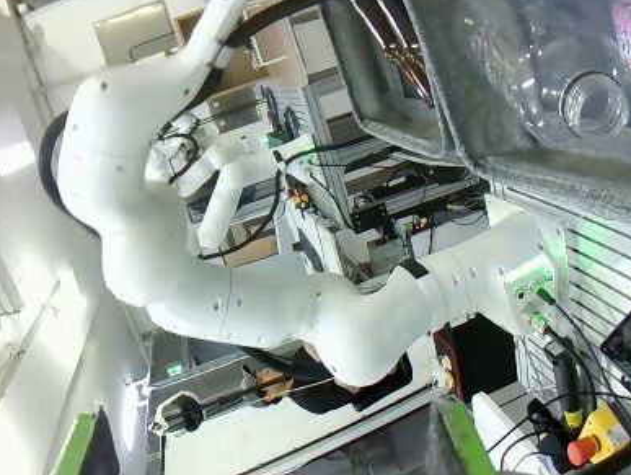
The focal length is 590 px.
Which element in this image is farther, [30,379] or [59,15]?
[59,15]

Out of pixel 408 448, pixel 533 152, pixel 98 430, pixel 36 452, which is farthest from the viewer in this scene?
pixel 408 448

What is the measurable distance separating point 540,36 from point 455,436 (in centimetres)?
45.2

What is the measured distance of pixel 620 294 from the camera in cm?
72.6

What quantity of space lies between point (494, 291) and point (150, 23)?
533.7cm

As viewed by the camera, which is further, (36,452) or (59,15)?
(59,15)

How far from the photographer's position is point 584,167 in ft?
1.429

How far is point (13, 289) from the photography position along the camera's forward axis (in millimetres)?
3080

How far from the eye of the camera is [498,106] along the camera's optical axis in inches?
21.07

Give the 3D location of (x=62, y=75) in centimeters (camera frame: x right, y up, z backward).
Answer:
(-243.7, 161.3, -524.0)

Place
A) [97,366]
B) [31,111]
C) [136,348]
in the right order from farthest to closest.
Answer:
[136,348]
[31,111]
[97,366]

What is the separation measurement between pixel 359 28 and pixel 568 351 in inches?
22.88

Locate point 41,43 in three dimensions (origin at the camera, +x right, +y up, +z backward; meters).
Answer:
(-2.661, 1.961, -5.161)

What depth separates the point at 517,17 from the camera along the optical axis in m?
0.491

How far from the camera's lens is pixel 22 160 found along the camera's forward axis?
4.089 metres

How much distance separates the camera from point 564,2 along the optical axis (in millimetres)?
424

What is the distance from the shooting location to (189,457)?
3.743 metres

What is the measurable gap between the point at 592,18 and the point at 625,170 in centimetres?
11.9

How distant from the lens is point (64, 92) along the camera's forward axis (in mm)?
5262

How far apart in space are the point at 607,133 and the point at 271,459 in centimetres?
349.3

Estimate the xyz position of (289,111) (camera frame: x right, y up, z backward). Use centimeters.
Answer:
(-10.7, 54.4, -250.6)

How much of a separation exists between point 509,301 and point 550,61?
48.3cm
